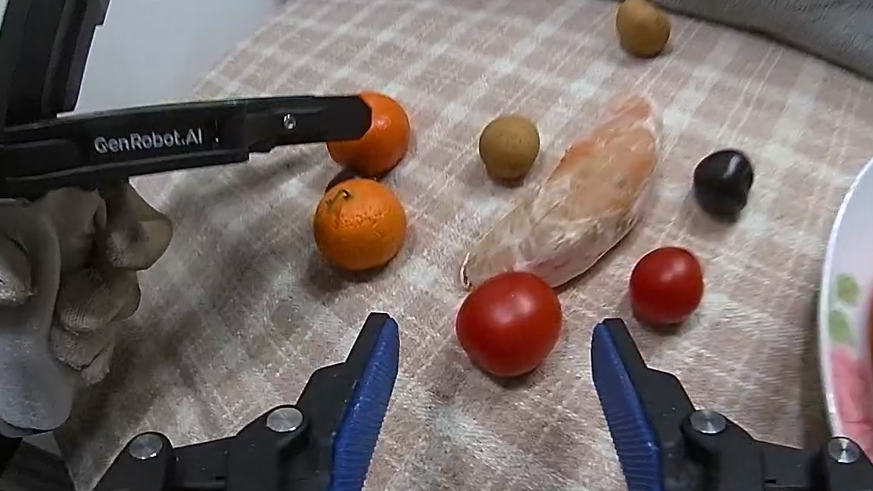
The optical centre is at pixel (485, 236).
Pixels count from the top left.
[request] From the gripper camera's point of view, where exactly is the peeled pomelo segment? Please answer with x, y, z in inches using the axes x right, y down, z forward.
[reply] 1.2, 0.0, 6.1
